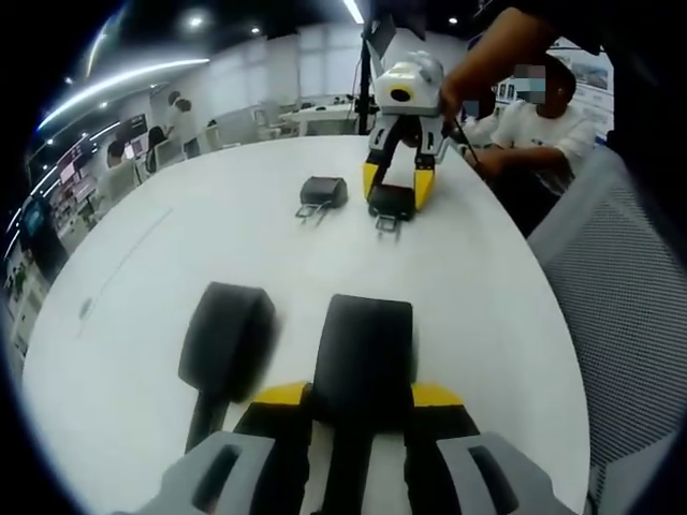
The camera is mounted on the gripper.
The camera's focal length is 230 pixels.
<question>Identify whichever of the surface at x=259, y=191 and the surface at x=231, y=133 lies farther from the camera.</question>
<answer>The surface at x=231, y=133.</answer>
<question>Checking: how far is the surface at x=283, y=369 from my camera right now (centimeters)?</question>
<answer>Roughly 13.0 centimetres.</answer>
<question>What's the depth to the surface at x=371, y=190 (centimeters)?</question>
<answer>Roughly 26.6 centimetres.</answer>
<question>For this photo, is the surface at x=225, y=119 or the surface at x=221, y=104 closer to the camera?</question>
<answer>The surface at x=225, y=119.</answer>
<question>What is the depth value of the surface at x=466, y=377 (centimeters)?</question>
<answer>Roughly 12.3 centimetres.</answer>
